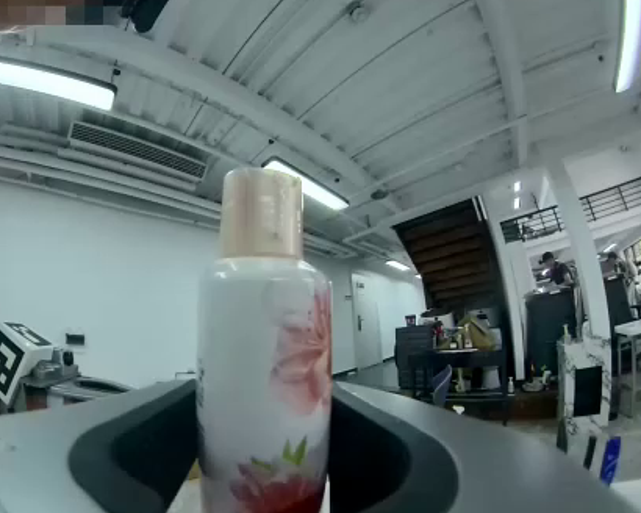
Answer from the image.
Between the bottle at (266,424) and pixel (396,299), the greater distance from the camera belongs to pixel (396,299).
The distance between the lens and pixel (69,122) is 117 centimetres.
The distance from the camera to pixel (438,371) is 279 centimetres.
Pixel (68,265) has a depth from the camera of 143 centimetres.
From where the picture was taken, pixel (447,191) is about 329 centimetres away.
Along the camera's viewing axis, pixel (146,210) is 212 centimetres out.
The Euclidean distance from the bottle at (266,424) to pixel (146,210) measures 284 centimetres.
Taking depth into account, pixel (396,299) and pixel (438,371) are 387 centimetres apart.
